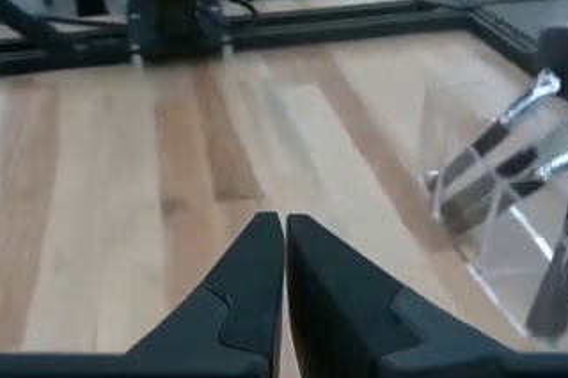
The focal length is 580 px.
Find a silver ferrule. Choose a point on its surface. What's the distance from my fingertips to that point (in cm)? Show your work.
Where the fingertips would meet: pixel (281, 235), depth ≈ 10.9 cm
Silver ferrule: pixel (547, 86), depth ≈ 38.1 cm
Ahead = object depth - fingertip depth = 38.1 - 10.9 = 27.2 cm
Right of the fingertips ≈ 20.3 cm
Down from the fingertips ≈ -5.3 cm
Distance = √(ahead² + right² + down²) = √(27.2² + 20.3² + (-5.3)²) = 34.4 cm
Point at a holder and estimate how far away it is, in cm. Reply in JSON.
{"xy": [499, 222], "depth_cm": 34.5}
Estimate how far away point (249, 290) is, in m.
0.073
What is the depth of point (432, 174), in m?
0.441
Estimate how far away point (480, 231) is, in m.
0.365
